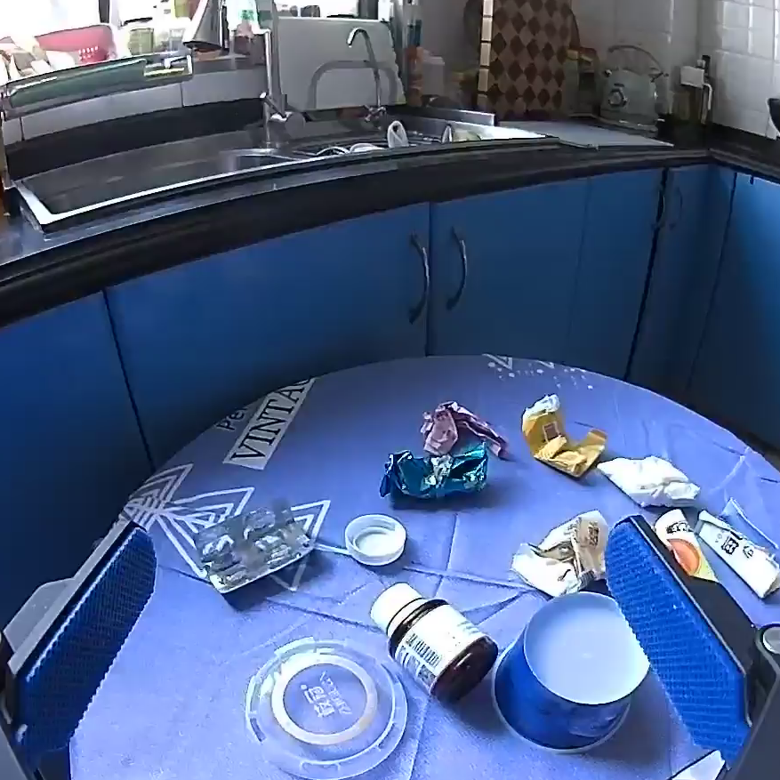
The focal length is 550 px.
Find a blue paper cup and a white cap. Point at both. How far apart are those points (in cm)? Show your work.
Blue paper cup: pixel (568, 674), depth ≈ 23.0 cm
White cap: pixel (374, 541), depth ≈ 36.7 cm
Gap in the image plane ≈ 10.1 cm
Depth gap = 36.7 - 23.0 = 13.7 cm
Distance = √(gap in the image plane² + depth gap²) = √(10.1² + 13.7²) = 17.0 cm
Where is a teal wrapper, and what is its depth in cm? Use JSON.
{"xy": [437, 476], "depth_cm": 39.4}
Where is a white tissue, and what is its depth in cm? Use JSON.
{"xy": [650, 480], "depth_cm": 38.4}
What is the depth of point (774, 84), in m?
1.306
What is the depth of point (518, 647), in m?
0.254
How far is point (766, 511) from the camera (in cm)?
37.2
